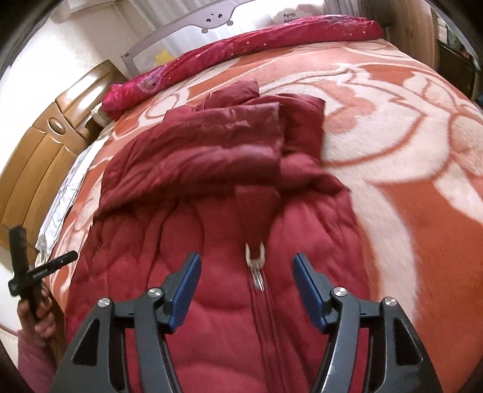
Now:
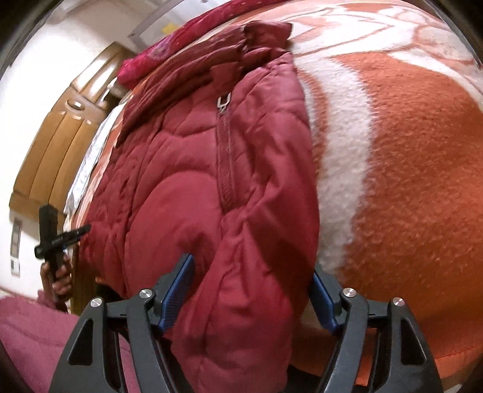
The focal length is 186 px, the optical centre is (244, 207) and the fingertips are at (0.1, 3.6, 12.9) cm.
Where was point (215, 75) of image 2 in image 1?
[242, 203]
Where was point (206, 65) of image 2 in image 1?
[226, 176]
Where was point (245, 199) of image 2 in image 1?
out of view
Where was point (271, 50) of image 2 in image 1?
[322, 173]
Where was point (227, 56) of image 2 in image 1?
[261, 172]
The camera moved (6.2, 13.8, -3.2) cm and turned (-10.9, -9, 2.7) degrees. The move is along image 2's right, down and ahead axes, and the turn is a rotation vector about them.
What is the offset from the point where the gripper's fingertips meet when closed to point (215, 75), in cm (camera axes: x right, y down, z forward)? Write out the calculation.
In image 1: (242, 203)
Lens distortion: too large to triangulate
Depth ≈ 19.6 cm
Right of the camera ≈ -3.8 cm
Down from the camera ≈ -17.3 cm
Offset = (right, down, depth) − fingertips = (-3.8, -17.3, 19.6) − (0.1, 3.6, 12.9) = (-3.9, -20.9, 6.7) cm
Is that point where the fingertips would close? no
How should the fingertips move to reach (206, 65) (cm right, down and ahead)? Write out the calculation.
In image 1: (226, 176)
Lens distortion: too large to triangulate
Depth ≈ 20.4 cm
Right of the camera ≈ -5.4 cm
Down from the camera ≈ -20.2 cm
Offset = (right, down, depth) − fingertips = (-5.4, -20.2, 20.4) − (0.1, 3.6, 12.9) = (-5.5, -23.8, 7.5) cm
Is that point where the fingertips would close? no
